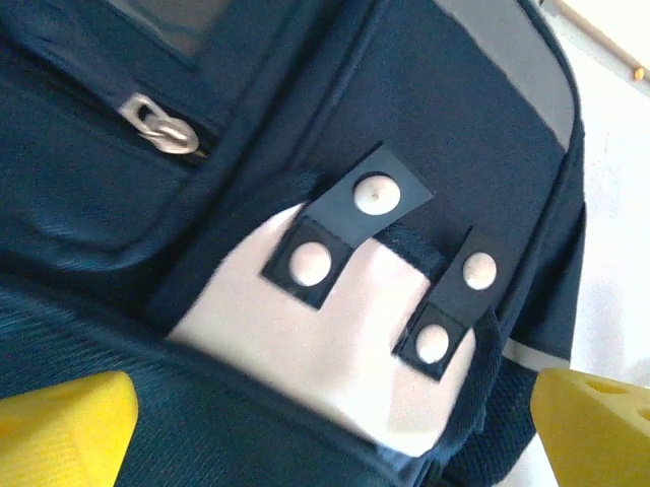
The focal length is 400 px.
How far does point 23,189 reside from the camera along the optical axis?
0.333 ft

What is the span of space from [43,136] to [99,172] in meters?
0.015

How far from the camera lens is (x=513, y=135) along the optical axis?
0.596 feet

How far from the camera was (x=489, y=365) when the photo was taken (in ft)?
0.533

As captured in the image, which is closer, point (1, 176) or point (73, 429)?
point (73, 429)

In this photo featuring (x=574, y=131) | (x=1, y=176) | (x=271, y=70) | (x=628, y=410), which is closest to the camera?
(x=628, y=410)

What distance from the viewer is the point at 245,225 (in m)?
0.124

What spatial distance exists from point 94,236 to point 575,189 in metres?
0.221

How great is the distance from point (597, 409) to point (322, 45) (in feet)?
0.425

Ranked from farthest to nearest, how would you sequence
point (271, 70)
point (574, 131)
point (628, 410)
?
point (574, 131), point (271, 70), point (628, 410)

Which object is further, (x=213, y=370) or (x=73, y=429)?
(x=213, y=370)

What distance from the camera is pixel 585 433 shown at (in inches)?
2.97

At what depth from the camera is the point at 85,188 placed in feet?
0.354

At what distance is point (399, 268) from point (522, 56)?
0.117 metres

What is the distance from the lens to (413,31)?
154 millimetres

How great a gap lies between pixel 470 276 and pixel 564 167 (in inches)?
3.53

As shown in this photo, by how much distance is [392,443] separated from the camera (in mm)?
150

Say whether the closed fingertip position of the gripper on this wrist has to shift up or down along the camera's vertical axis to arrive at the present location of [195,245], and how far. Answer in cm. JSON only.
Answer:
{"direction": "up", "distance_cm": 3.4}

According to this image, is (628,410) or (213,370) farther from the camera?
(213,370)

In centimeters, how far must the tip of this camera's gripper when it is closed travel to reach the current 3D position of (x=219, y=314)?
4.6

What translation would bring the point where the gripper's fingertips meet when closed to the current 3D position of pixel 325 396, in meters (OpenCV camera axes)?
(-0.002, 0.018, 0.043)

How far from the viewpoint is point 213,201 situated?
0.126 metres

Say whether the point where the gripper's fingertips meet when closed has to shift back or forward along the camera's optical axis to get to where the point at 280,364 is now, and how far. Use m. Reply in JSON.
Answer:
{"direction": "forward", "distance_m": 0.036}

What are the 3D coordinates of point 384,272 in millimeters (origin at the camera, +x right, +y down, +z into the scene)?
(21, 11, 145)

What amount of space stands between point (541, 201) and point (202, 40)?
165 millimetres

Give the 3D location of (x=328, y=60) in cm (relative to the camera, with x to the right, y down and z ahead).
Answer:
(0.1, -6.2, 13.6)

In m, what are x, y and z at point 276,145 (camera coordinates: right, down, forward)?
(-0.016, -0.031, 0.130)
